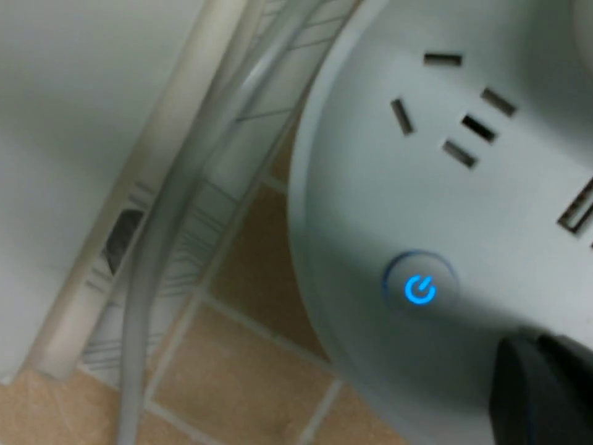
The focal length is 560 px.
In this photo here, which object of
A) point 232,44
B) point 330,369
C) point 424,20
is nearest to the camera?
point 424,20

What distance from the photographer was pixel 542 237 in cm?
11.4

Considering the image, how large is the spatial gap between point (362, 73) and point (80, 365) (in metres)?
0.122

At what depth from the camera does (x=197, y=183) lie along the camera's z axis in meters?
0.151

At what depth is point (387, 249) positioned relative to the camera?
0.392ft

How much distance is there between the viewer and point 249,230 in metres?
0.156

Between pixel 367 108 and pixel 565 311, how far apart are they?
60mm

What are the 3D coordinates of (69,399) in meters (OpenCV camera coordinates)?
(-0.070, 0.054, 0.177)

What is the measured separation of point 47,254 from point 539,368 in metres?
0.108

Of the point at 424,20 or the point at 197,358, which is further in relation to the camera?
the point at 197,358

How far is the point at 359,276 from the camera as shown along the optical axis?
0.404 feet

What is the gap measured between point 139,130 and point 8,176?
0.104 ft

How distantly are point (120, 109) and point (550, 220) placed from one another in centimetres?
9.4

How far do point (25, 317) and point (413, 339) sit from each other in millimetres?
90

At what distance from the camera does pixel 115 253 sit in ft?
0.466

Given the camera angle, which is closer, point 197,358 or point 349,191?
point 349,191

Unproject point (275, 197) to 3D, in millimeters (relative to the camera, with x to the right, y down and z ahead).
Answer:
(-6, -7, 153)

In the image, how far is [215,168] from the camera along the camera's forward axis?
0.151 meters

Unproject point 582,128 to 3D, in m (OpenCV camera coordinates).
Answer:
(0.057, -0.019, 0.109)

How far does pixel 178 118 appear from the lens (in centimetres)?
13.2

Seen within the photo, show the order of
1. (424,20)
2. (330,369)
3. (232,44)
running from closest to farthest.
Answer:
(424,20) → (232,44) → (330,369)

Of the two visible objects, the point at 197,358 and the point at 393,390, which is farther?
the point at 197,358

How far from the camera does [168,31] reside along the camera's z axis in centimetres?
11.8
